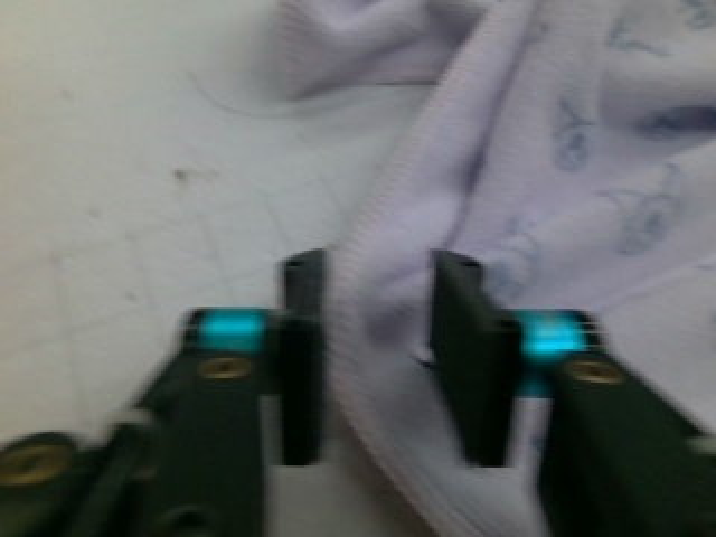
Give an estimate of the distance between the point at (649, 193) and the point at (560, 265).
a) 74 millimeters b) 41 millimeters c) 23 millimeters

b

Estimate depth: the point at (649, 193).
a) 273 millimeters b) 69 millimeters c) 35 millimeters d) 137 millimeters

d

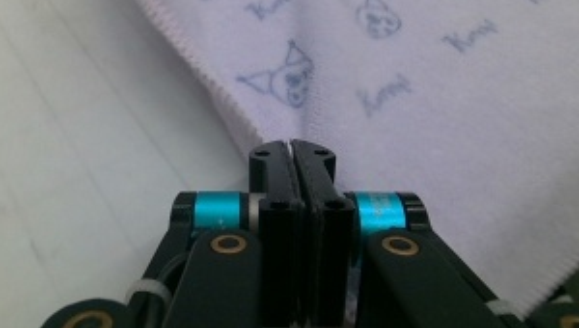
Give an estimate of the distance between the point at (0, 276) and the point at (188, 82).
a) 261 millimeters b) 173 millimeters c) 115 millimeters d) 77 millimeters

d

Estimate depth: the point at (444, 282).
a) 65 millimeters b) 39 millimeters

a

